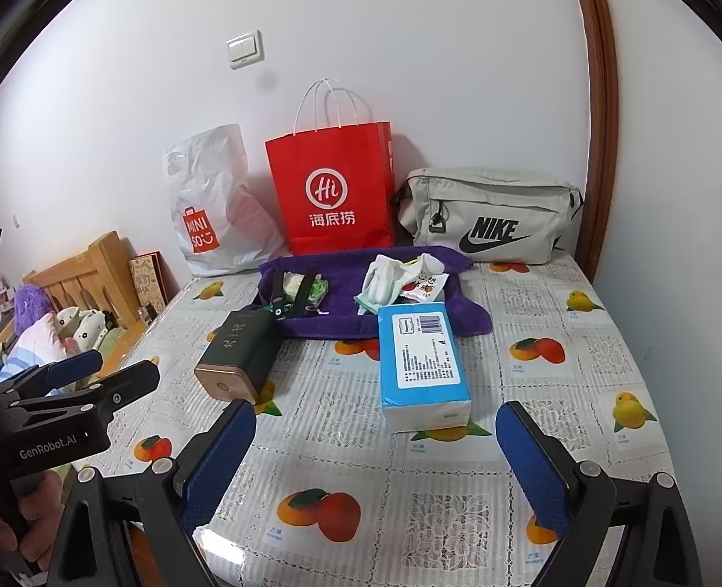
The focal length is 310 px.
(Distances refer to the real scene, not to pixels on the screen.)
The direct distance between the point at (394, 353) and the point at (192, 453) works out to 10.7in.
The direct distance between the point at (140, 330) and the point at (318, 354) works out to 32.7in.
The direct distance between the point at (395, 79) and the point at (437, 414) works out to 24.9in.
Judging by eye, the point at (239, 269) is 25.3in from the camera.
